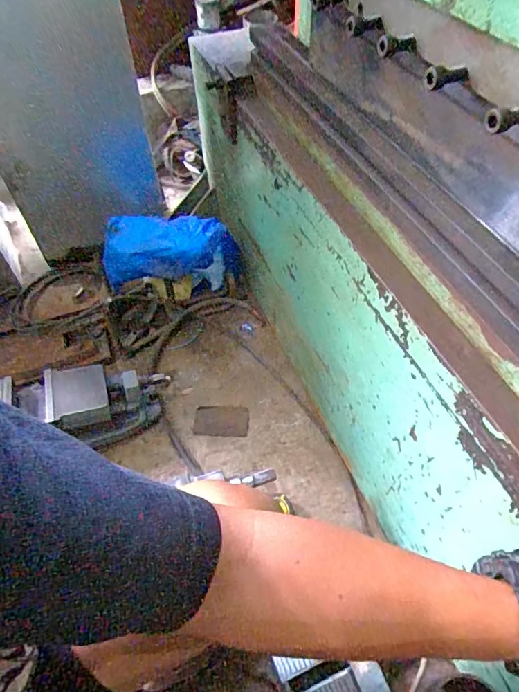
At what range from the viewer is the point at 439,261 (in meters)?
0.524

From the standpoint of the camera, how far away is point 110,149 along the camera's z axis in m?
1.113

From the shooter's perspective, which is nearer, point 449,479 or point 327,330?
point 449,479

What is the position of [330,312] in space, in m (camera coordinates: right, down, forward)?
(0.119, -0.056, 0.751)

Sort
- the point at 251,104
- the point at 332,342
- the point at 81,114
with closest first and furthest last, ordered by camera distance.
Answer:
the point at 332,342, the point at 251,104, the point at 81,114

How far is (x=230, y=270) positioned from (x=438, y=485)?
76.3cm

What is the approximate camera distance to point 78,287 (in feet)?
4.060

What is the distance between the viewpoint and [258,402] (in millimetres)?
1039

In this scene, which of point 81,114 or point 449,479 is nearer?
point 449,479

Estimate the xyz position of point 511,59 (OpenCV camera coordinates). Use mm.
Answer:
(204, -232, 364)

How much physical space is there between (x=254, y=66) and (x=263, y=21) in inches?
36.99

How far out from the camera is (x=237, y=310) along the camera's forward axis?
47.06 inches

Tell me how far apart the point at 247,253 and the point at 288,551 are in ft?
2.985

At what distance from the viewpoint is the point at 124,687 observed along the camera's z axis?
0.408m

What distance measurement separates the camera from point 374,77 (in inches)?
21.64

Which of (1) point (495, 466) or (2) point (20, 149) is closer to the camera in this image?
(1) point (495, 466)

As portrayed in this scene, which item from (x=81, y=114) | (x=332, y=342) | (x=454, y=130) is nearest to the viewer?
(x=454, y=130)

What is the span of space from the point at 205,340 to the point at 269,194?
42.9 cm

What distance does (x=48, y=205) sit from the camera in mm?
1196

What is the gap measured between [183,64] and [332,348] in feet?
3.850

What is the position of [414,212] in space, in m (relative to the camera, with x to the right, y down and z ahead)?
(0.189, -0.164, 0.549)

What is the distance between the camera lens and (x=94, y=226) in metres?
1.247

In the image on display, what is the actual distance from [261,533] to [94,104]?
1.022 m
